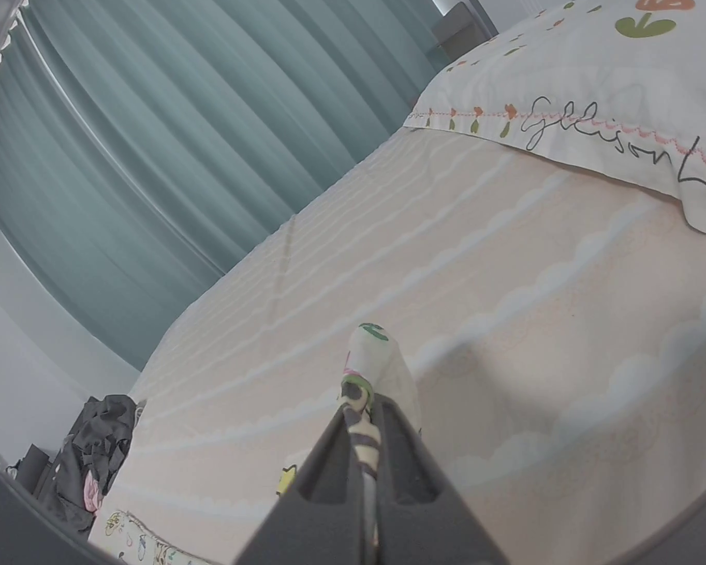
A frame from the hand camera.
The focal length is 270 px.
Which of these two is further from the camera: the spot at pixel column 336, row 39, the spot at pixel column 492, row 418? Reply in plain English. Answer: The spot at pixel column 336, row 39, it's more distant.
Which of these two is further from the camera: the spot at pixel column 290, row 52, the spot at pixel column 219, row 149? Reply in plain English. Answer: The spot at pixel column 219, row 149, it's more distant.
Which of these two is further from the camera: the spot at pixel column 515, row 243, the spot at pixel column 344, row 143? Reply in plain English. Answer: The spot at pixel column 344, row 143, it's more distant.
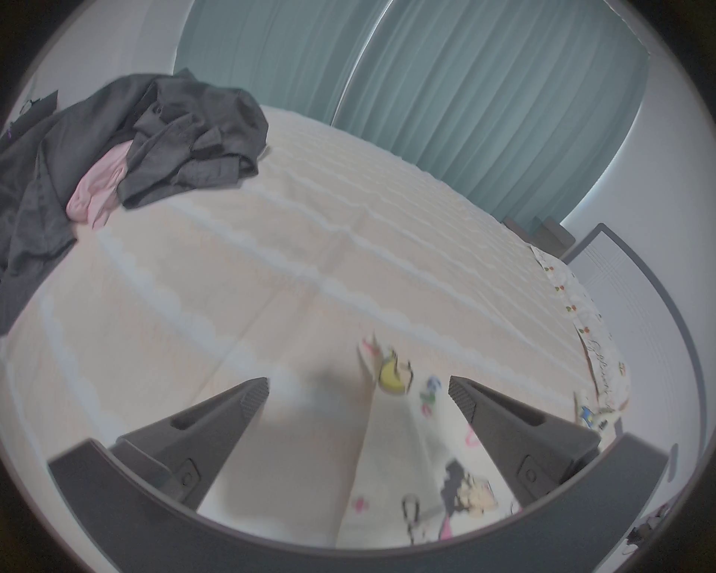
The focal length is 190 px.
Which of these two is further from the camera: the spot at pixel column 364, row 460, the spot at pixel column 279, row 291? Reply in plain English. Answer: The spot at pixel column 279, row 291, it's more distant.
Which of these two is further from the camera: the spot at pixel column 477, row 337, the spot at pixel column 288, row 404? Reply in plain English. Answer: The spot at pixel column 477, row 337, it's more distant.
Which of these two is further from the camera: the spot at pixel column 425, row 165, the spot at pixel column 254, row 357? Reply in plain English. Answer: The spot at pixel column 425, row 165, it's more distant.
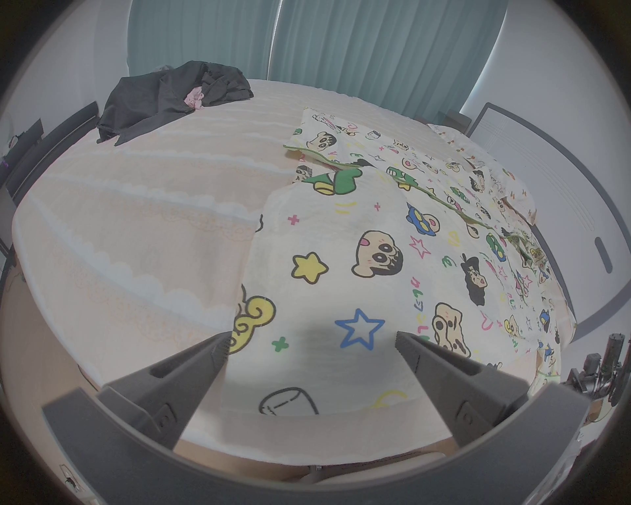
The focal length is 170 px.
Which of these two is further from the camera: the spot at pixel column 200, row 294, the spot at pixel column 210, row 212? Reply in plain English. Answer: The spot at pixel column 210, row 212, it's more distant.
Which of these two is further from the camera: the spot at pixel column 369, row 398, the spot at pixel column 404, row 227? Reply in plain English. Answer: The spot at pixel column 404, row 227, it's more distant.
Which of these two is further from the camera: the spot at pixel column 450, row 147, the spot at pixel column 180, row 306? Reply in plain English. Answer: The spot at pixel column 450, row 147, it's more distant.
